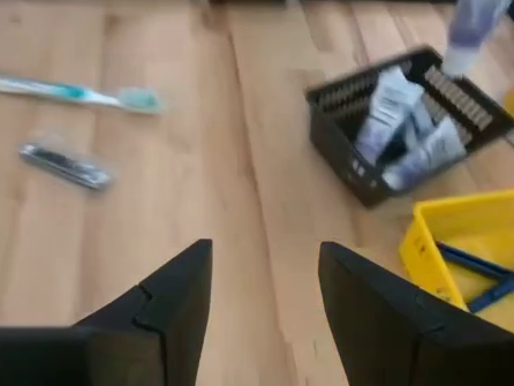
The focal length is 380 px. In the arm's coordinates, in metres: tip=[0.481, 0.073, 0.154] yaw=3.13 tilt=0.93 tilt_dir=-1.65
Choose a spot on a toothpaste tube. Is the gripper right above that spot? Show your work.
Toothpaste tube: pixel (398, 93)
Spot straight below the gripper: (231, 352)
Gap right in the image: about 0.139 m
Gap up in the image: about 0.202 m
Image right, in the arm's axes = (cos(yaw), sin(yaw)) = (cos(3.13), sin(3.13)) = (-1.000, 0.012)
Image up, in the arm's axes = (-sin(yaw), cos(yaw)) = (-0.012, -1.000)
Move = gap right * image right + gap up * image up = 0.139 * (-1.000, 0.012) + 0.202 * (-0.012, -1.000) = (-0.141, -0.200) m
Target = tip + move = (0.481, 0.073) + (-0.141, -0.200) = (0.340, -0.127) m
Distance to move = sqrt((-0.141)^2 + (-0.200)^2) = 0.245 m
Lined up (within 0.02 m)? 0.245 >= 0.02, so no
